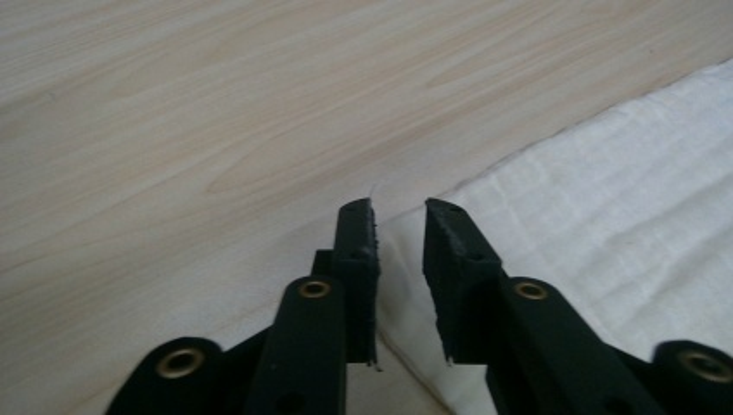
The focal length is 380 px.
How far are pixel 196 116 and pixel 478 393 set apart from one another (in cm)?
14.8

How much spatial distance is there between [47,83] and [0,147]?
3.5cm

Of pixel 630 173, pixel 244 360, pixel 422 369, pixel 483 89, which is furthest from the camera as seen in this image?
pixel 483 89

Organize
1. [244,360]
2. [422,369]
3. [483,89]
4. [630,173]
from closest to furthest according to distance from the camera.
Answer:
[244,360] < [422,369] < [630,173] < [483,89]

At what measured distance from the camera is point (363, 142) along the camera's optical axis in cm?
15.0

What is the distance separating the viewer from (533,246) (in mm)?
129

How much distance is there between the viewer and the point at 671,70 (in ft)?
0.542

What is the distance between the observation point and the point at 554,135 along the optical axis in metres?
0.150

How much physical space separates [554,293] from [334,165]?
0.311 ft

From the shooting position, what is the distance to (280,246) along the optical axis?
0.131m

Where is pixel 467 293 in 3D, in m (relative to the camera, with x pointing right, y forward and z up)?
(0.020, 0.075, -0.017)

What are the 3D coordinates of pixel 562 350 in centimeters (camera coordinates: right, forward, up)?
(2.9, 5.6, -2.1)

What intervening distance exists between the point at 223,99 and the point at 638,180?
169 millimetres

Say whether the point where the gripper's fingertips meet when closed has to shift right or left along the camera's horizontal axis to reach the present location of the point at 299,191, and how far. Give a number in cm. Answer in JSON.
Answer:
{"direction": "left", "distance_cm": 3.5}

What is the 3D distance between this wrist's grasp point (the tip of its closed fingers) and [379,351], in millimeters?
37

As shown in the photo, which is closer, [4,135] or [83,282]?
[83,282]

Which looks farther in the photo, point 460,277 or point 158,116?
point 158,116

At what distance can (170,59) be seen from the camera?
173mm

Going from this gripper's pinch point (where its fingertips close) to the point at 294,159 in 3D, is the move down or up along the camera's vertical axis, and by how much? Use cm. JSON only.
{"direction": "up", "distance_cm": 2.6}

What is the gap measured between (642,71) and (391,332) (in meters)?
0.159

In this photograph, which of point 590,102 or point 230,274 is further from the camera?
point 590,102

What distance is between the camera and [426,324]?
0.388ft

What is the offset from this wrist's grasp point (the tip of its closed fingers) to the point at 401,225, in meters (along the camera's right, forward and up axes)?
(0.003, 0.020, 0.001)

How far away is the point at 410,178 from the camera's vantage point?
0.466 ft

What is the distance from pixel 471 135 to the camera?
15.1cm

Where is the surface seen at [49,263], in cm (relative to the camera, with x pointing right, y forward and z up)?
(-11.1, 13.0, -1.9)

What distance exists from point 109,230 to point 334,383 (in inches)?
4.82
